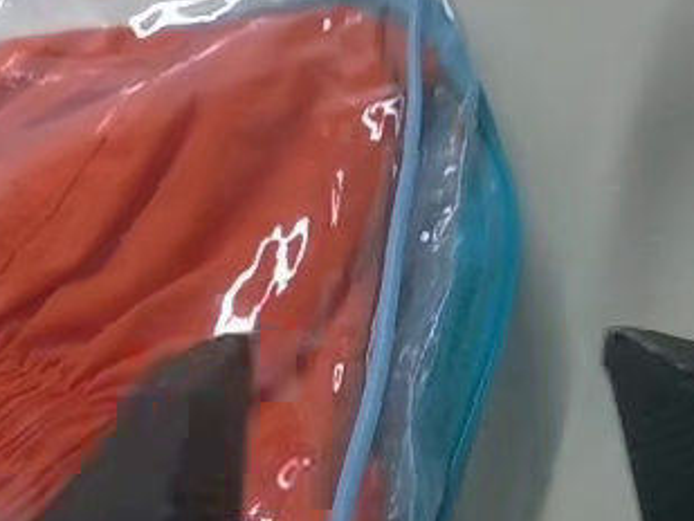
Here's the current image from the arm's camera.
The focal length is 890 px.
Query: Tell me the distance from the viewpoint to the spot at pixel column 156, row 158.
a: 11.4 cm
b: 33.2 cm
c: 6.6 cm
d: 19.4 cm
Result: d
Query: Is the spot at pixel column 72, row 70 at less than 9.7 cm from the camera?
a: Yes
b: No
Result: b
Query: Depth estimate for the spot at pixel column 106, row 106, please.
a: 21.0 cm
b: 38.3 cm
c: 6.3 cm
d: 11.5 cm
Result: a
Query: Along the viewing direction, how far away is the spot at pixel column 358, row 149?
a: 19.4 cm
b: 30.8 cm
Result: a
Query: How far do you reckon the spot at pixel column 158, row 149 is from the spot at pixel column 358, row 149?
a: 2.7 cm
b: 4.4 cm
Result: b
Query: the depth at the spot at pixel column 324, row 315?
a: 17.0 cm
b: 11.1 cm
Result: a
